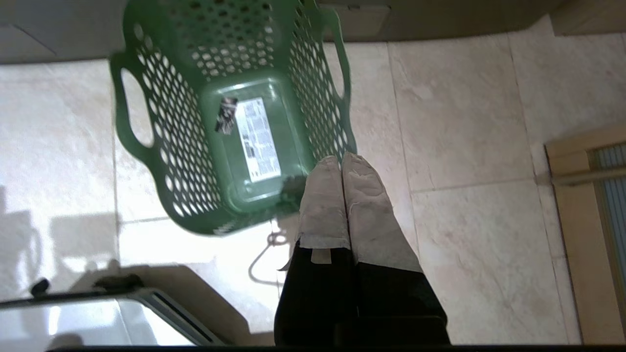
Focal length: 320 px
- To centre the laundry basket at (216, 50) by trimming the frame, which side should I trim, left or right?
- right
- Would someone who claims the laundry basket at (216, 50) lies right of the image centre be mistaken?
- yes
